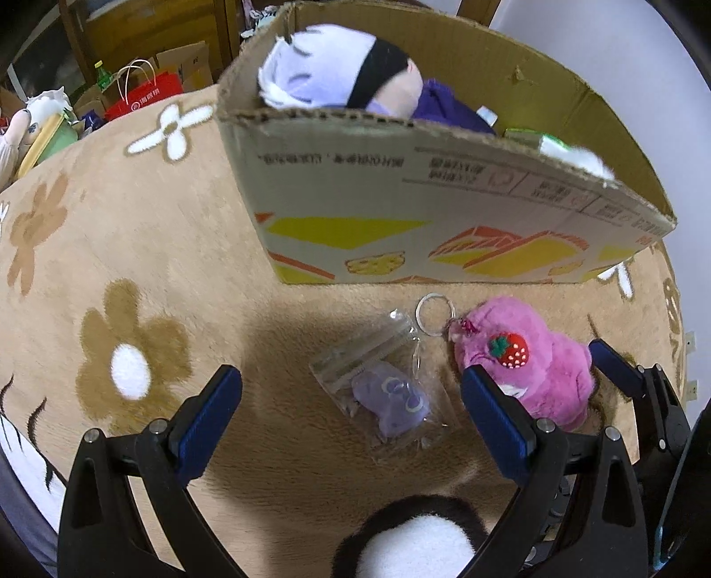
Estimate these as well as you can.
How far away does the box at column 399, row 214 sit from the point where this was shot? 8.7 centimeters.
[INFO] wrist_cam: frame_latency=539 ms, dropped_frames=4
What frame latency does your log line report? 539 ms
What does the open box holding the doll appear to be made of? Corrugated cardboard
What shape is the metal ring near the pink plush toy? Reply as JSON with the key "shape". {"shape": "circular"}
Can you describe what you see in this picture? A pink plush keychain and a small purple item in a clear plastic bag lie on a tan flowered blanket between gripper fingers, with an open box holding a doll and other things behind them.
So how far away from us is the white-haired doll at column 338, row 74 in this picture? 7.3 centimeters.
